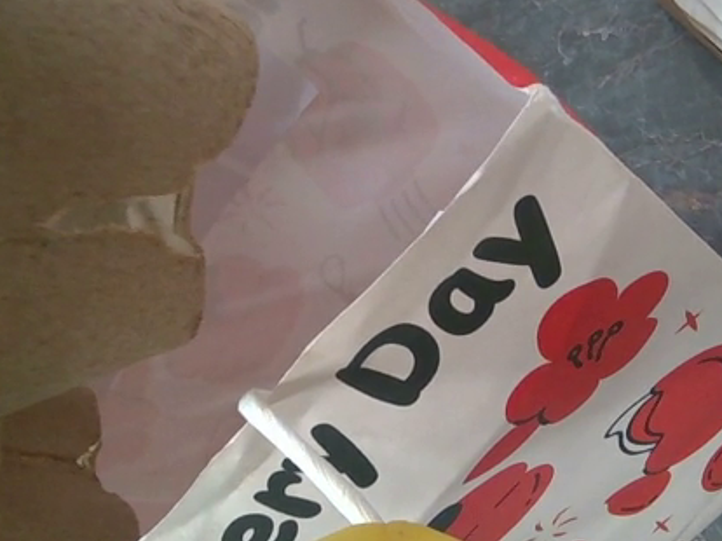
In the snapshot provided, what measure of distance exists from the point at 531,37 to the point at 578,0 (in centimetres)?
3.5

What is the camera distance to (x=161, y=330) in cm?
12.1

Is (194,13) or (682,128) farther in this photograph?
(682,128)

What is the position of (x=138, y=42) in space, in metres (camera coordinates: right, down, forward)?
(-0.029, -0.029, 0.091)

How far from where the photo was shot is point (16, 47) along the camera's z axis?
0.257 feet

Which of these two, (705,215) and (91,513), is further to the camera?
(705,215)

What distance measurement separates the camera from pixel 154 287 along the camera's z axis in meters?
0.116

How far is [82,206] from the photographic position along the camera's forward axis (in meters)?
0.101

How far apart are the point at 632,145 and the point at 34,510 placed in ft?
1.100

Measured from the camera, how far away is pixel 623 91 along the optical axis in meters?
0.381

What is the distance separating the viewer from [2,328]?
0.094m

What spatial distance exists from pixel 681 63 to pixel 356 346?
0.327 m

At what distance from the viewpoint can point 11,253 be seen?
0.093m

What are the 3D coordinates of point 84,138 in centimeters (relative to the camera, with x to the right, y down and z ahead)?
(-3.6, -1.7, 9.1)

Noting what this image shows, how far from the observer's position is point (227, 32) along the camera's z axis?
0.102m

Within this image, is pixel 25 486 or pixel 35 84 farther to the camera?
pixel 25 486

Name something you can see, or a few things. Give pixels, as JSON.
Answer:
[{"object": "paper bag", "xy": [522, 339]}]

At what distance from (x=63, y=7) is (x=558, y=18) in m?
0.403
